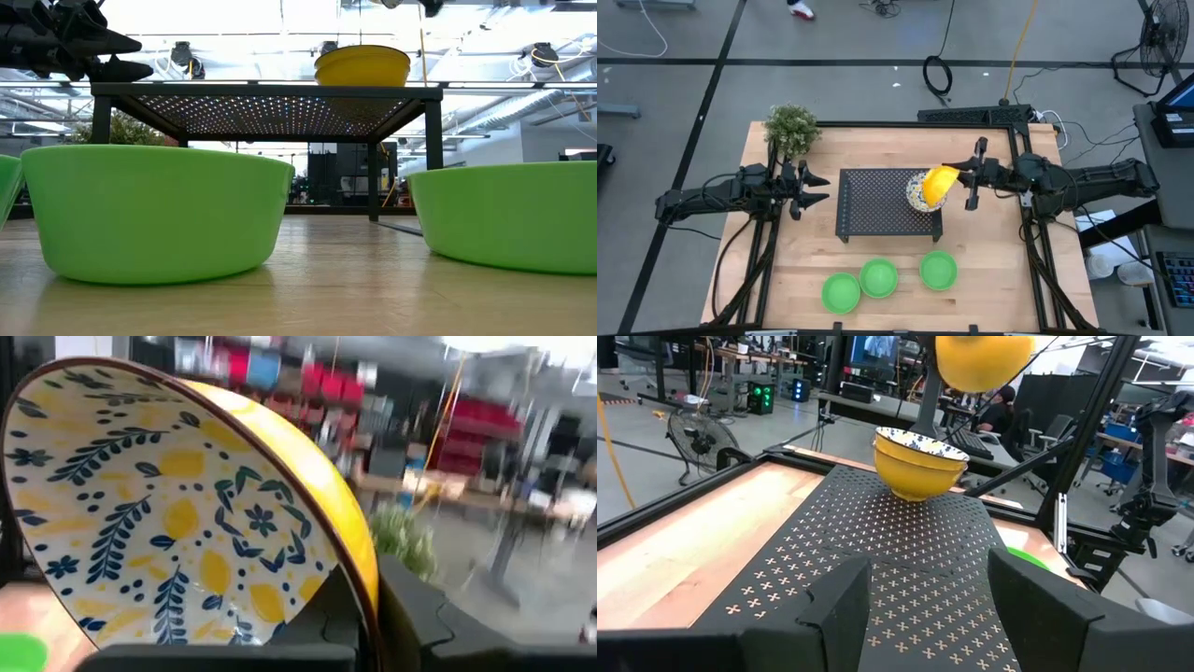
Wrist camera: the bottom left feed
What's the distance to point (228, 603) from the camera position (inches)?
Roughly 6.4 inches.
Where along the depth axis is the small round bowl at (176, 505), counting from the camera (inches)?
Roughly 6.3 inches.
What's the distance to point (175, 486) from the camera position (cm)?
Roughly 15.6 centimeters.
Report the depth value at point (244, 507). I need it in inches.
Roughly 5.9 inches.
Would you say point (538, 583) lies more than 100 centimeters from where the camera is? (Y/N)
Y.
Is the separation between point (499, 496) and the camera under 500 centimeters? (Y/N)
Y.
